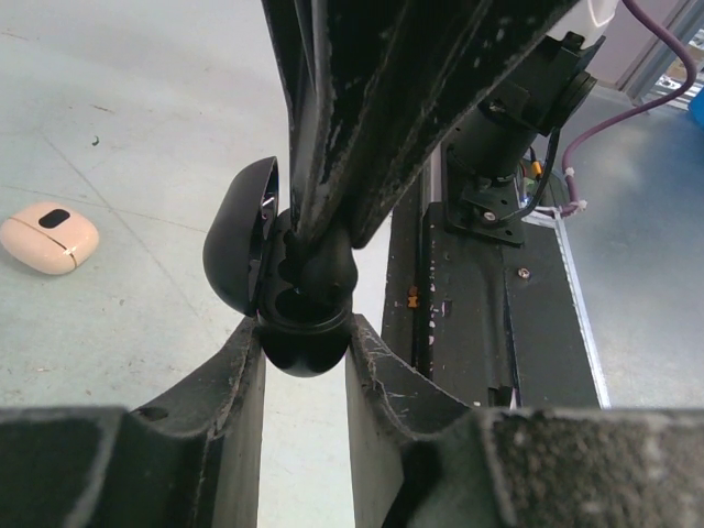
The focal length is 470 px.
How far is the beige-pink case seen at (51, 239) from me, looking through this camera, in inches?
Close to 11.3 in.
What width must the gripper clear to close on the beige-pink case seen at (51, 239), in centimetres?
Roughly 5.1 cm.
